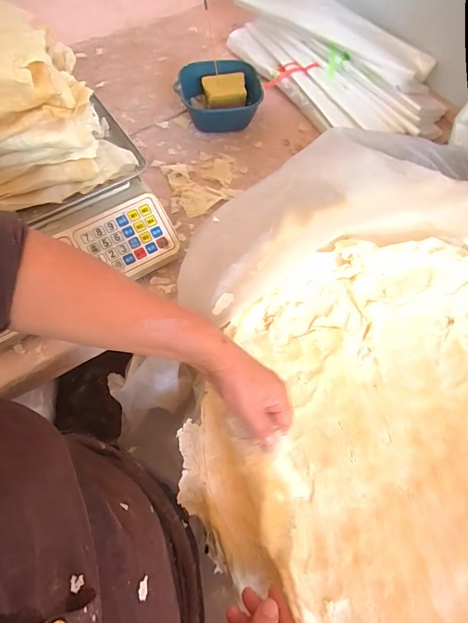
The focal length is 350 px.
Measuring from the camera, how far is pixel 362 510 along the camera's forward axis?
1.277ft

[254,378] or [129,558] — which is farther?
[254,378]

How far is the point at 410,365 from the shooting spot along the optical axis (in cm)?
47.1

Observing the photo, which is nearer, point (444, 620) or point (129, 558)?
point (129, 558)

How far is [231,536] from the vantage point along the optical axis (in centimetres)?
37.8

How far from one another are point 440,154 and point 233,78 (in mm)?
394

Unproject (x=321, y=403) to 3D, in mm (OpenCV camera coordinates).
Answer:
(109, 117, 443)

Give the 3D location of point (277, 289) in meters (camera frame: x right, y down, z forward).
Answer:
(0.058, -0.029, 0.466)

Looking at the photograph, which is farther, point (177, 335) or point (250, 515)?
point (250, 515)

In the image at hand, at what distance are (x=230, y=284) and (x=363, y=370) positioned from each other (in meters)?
0.210

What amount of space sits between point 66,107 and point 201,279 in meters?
0.244

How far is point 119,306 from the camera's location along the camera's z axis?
0.286m

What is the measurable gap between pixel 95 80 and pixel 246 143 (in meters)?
0.381

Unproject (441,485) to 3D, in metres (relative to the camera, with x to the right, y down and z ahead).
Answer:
(0.240, 0.202, 0.408)

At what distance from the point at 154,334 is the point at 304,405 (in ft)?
0.745

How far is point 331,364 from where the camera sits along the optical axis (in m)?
0.462

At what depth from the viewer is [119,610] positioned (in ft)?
0.673

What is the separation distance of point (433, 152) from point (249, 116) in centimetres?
31.7

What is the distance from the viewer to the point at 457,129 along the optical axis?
0.525 meters

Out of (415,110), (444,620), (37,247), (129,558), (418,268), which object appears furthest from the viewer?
(415,110)

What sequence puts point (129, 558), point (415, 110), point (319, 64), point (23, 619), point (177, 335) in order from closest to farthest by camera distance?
1. point (23, 619)
2. point (129, 558)
3. point (177, 335)
4. point (415, 110)
5. point (319, 64)

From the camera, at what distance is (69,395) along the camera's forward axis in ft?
2.751

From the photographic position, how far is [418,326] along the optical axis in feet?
1.560
